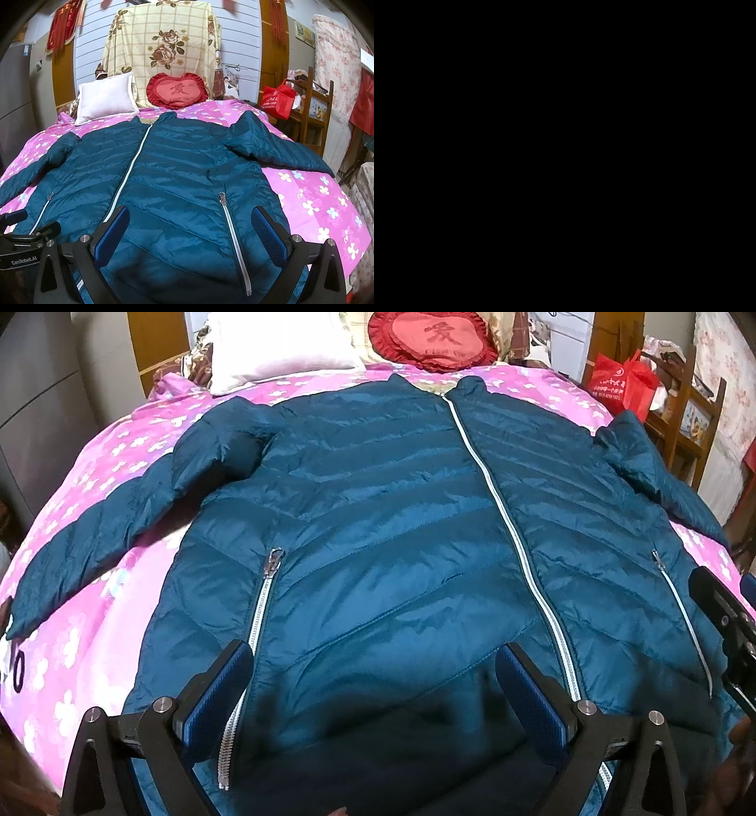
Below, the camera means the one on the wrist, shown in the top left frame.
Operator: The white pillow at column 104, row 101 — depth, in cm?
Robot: 73.3
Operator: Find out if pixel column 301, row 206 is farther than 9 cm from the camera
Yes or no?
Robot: yes
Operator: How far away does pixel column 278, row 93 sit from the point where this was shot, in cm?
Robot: 88.8
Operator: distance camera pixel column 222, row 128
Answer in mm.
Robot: 479
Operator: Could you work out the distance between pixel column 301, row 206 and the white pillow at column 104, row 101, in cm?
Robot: 103.9
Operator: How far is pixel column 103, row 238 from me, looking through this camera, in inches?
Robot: 2.6
